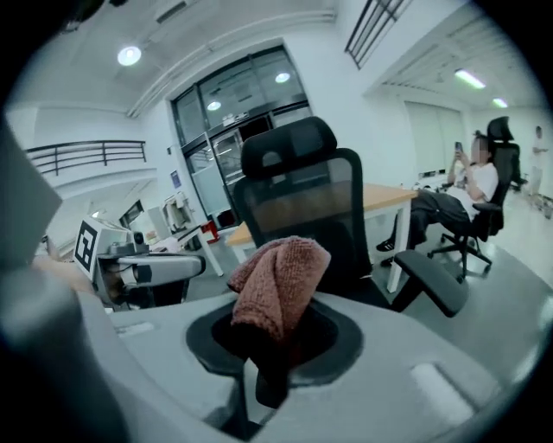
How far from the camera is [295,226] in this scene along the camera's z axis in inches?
19.03

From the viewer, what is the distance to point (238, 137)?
107.23 inches

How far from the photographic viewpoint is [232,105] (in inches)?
96.72

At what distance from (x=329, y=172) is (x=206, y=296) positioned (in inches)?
66.40

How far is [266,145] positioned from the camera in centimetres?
42.5

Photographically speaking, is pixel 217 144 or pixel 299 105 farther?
pixel 217 144

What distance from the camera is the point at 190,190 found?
3.01 metres

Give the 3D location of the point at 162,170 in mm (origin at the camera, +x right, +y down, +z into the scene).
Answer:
(-3151, -1480, 2766)

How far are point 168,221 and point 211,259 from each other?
8.204 ft

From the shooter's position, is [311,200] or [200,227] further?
[200,227]

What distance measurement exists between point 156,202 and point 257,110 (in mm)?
3800

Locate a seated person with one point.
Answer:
[471,187]

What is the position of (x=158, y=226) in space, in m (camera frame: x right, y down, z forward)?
(-3.377, 0.068, 2.964)

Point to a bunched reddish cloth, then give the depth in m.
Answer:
[277,281], 0.069 m

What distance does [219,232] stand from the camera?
3.56 m

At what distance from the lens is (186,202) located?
2932 millimetres

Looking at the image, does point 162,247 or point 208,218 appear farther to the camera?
point 208,218

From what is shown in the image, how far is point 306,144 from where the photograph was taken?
0.41 meters

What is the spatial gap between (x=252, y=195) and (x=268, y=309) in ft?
1.54
